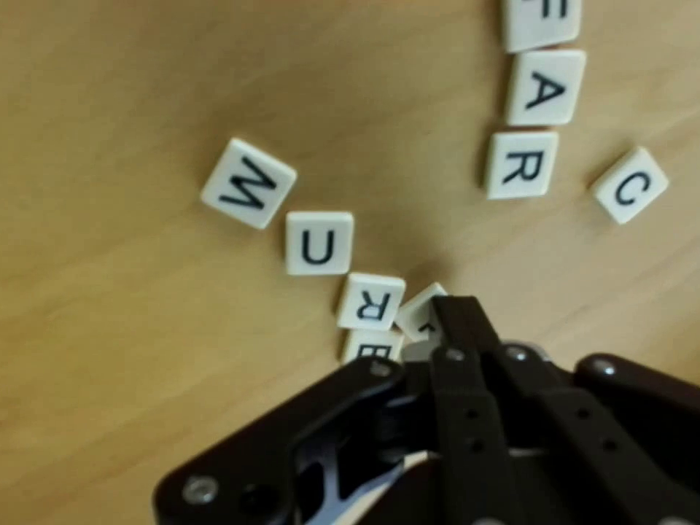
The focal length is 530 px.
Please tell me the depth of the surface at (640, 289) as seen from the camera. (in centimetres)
18.8 cm
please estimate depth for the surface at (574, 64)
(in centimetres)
13.5 cm
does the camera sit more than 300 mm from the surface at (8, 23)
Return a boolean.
False
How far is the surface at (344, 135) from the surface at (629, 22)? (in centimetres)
7.8 cm
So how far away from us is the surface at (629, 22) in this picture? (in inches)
5.4 in
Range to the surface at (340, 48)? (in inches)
5.0 in
